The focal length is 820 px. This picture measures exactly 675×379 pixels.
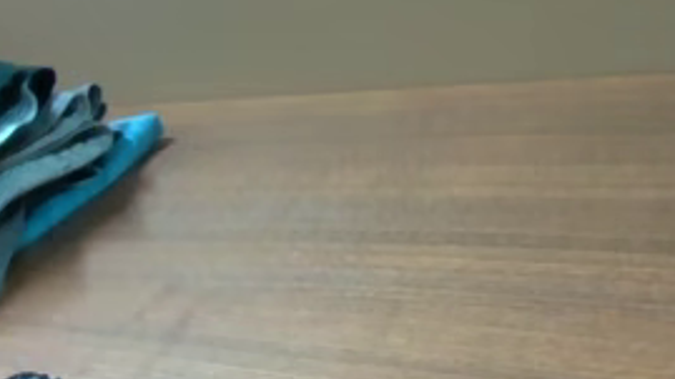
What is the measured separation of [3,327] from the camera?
55.5 centimetres

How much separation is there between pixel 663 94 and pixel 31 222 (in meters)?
0.48

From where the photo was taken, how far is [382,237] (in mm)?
509

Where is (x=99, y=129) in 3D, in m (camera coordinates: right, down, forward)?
(-0.193, -0.052, 0.700)

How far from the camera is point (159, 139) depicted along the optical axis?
77.5cm

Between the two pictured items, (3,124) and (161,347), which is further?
(3,124)

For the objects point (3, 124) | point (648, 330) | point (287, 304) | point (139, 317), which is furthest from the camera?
point (3, 124)

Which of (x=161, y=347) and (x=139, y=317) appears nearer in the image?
(x=161, y=347)

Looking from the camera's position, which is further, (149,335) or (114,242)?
(114,242)

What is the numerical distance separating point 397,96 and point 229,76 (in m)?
0.19

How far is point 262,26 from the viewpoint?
75.4 centimetres

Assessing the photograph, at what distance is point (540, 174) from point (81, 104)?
1.268 ft

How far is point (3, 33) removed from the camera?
36.94 inches

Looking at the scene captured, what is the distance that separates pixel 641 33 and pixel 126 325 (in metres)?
0.41

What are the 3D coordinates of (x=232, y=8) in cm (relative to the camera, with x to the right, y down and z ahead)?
(-9.4, -16.8, 75.9)

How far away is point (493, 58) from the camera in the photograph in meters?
0.66

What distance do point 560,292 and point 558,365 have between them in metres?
0.05

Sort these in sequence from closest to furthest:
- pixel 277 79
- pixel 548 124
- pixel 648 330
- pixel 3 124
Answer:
1. pixel 648 330
2. pixel 548 124
3. pixel 3 124
4. pixel 277 79

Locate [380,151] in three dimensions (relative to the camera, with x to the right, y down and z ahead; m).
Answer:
(0.034, -0.029, 0.616)

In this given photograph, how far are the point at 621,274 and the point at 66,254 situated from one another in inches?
15.70

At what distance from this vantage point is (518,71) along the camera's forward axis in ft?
2.13

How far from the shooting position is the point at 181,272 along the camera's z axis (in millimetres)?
546

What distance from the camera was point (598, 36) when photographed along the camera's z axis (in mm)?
598
